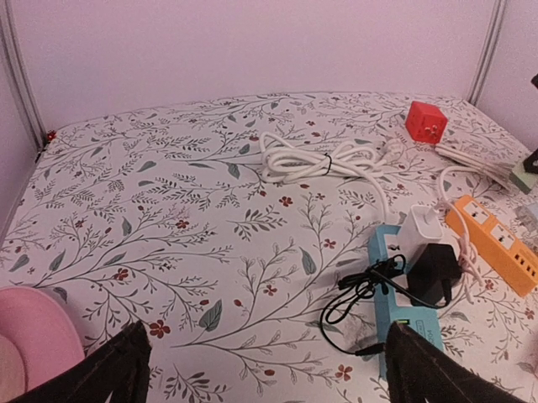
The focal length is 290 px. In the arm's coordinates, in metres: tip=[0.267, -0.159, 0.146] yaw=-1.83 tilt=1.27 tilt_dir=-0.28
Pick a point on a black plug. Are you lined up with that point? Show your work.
Black plug: pixel (435, 272)
Going straight down, the gripper lands at: (256, 395)
Offset right in the image ≈ 0.134 m
Offset up in the image ≈ 0.069 m
Image right, in the arm's axes = (cos(yaw), sin(yaw)) = (cos(-1.83), sin(-1.83)) = (-0.256, -0.967)
Image up, in the arm's axes = (-sin(yaw), cos(yaw)) = (0.967, -0.256)
Move = offset right × image right + offset up × image up = 0.134 × (-0.256, -0.967) + 0.069 × (0.967, -0.256) = (0.032, -0.147) m
Target = tip + move = (0.267, -0.159) + (0.032, -0.147) = (0.299, -0.306) m
Length of the move = √(0.032² + (-0.147)²) = 0.150 m
Lined up (within 0.02 m)? 0.150 ≥ 0.02, so no
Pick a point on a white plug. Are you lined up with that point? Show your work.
White plug: pixel (428, 227)
Going straight down, the gripper lands at: (256, 395)
Offset right in the image ≈ 0.149 m
Offset up in the image ≈ 0.118 m
Image right, in the arm's axes = (cos(yaw), sin(yaw)) = (cos(-1.83), sin(-1.83)) = (-0.256, -0.967)
Image up, in the arm's axes = (-sin(yaw), cos(yaw)) = (0.967, -0.256)
Move = offset right × image right + offset up × image up = 0.149 × (-0.256, -0.967) + 0.118 × (0.967, -0.256) = (0.076, -0.174) m
Target = tip + move = (0.267, -0.159) + (0.076, -0.174) = (0.343, -0.333) m
Length of the move = √(0.076² + (-0.174)²) = 0.190 m
Lined up (within 0.02 m)? 0.190 ≥ 0.02, so no
